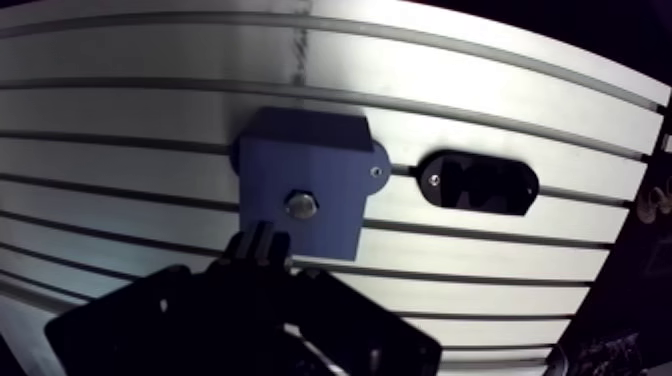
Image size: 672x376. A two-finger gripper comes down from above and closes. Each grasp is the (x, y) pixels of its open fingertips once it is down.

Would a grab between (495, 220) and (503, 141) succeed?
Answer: Yes

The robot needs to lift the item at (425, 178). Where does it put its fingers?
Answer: [[486, 220], [509, 144]]

